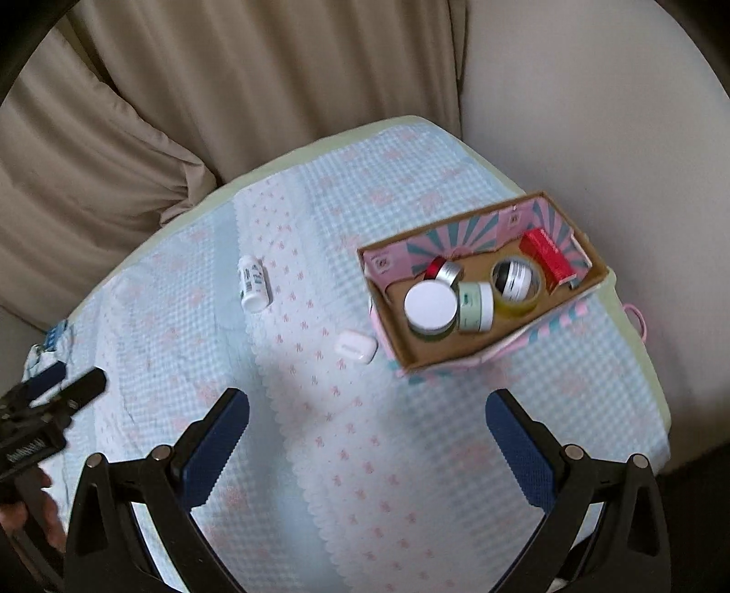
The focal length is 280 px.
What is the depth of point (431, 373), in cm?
36.6
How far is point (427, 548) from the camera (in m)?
0.26
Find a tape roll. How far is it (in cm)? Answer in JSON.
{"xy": [518, 285], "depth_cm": 34.5}
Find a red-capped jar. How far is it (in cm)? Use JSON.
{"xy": [443, 270], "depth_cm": 37.5}
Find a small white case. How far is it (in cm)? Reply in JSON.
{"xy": [355, 347], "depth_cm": 40.7}
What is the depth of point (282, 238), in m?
0.54
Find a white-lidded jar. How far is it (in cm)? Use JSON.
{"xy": [431, 304], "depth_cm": 35.2}
